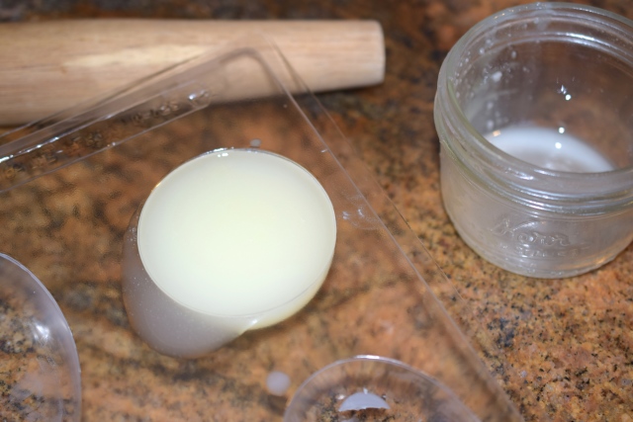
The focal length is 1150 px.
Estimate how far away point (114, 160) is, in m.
0.384
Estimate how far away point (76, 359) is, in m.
0.350
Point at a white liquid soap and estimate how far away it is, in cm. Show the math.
Pixel: (238, 234)
Opposite edges: (137, 230), (335, 240)
Apparent size = √((335 - 137)² + (240 - 230)²) = 198 px
True size ≈ 6.2 cm
Depth = focal length × true size / apparent size = 1150 × 6.2 / 198 = 36.0 cm
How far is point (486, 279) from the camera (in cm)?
38.5
